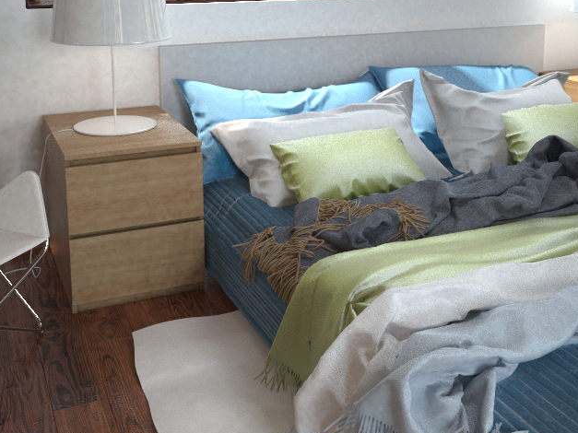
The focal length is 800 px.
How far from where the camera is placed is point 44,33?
2.91 m

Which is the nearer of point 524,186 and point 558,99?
point 524,186

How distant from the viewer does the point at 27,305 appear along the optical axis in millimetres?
2550

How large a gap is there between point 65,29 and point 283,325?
1.20m

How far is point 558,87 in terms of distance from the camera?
327cm

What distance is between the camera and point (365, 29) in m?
3.40

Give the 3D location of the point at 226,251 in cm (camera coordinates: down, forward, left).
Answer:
(10, 258, 19)

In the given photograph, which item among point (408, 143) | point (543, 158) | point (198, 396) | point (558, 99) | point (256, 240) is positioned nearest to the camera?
point (198, 396)

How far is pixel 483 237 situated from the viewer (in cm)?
219

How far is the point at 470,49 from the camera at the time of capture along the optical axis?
3598mm

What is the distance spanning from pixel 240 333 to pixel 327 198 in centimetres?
47

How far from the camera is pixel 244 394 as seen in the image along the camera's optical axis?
7.10ft

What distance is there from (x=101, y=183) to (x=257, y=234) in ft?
1.70

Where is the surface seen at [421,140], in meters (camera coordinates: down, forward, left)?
(-0.30, 3.21, -0.53)

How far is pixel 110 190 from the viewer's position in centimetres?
254

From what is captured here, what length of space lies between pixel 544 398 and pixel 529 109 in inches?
65.7

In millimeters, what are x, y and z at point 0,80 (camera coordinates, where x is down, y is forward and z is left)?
(-490, 2909, 1043)

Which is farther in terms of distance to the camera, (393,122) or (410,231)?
(393,122)

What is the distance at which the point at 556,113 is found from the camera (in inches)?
118

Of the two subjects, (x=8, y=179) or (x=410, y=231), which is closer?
(x=410, y=231)

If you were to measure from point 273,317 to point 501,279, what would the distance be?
0.64 metres

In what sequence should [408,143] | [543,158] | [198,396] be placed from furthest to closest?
1. [408,143]
2. [543,158]
3. [198,396]

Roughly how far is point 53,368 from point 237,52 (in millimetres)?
1419
